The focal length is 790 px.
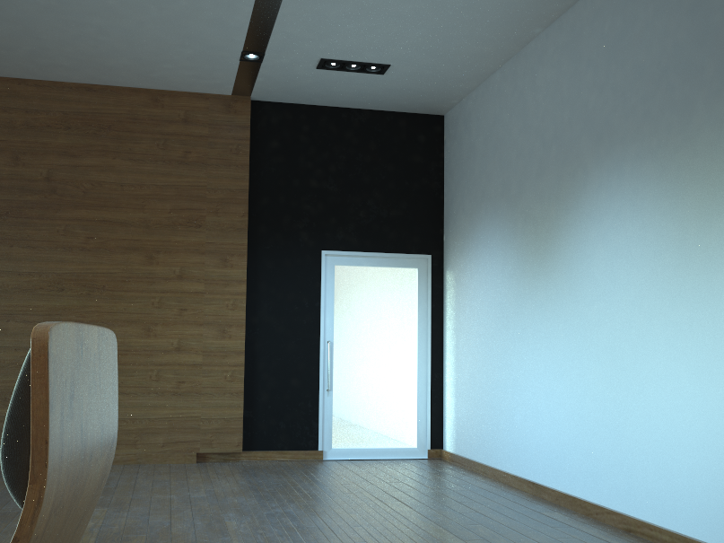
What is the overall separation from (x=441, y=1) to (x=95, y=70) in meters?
3.43

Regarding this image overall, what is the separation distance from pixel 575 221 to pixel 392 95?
2.94 metres

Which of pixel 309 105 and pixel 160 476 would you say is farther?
pixel 309 105

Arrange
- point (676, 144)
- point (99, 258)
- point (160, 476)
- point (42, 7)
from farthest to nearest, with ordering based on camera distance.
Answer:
point (99, 258) > point (160, 476) > point (42, 7) > point (676, 144)

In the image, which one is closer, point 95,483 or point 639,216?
point 95,483

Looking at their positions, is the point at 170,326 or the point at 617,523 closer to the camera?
the point at 617,523

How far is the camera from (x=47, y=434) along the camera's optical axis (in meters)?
0.83

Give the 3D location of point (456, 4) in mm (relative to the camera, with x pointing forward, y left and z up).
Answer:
(6040, -705, 2001)

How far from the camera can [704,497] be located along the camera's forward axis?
438cm

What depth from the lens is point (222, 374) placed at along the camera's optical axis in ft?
25.7

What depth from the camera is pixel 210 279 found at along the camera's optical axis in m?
7.91

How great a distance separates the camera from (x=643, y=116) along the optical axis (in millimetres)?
5096

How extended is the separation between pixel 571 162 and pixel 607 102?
23.2 inches

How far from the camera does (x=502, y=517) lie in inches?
212

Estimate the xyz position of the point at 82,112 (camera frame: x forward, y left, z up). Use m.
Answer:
(7.77, 2.75, 1.56)

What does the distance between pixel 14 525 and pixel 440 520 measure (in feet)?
8.89

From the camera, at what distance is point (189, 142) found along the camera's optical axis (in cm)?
799

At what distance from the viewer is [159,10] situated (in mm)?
6134

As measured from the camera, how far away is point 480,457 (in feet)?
24.4

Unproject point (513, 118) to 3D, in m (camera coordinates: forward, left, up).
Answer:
(7.01, -1.32, 1.34)

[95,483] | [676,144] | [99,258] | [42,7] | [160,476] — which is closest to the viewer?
[95,483]

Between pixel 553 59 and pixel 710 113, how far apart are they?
2043 millimetres

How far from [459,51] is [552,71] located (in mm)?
956
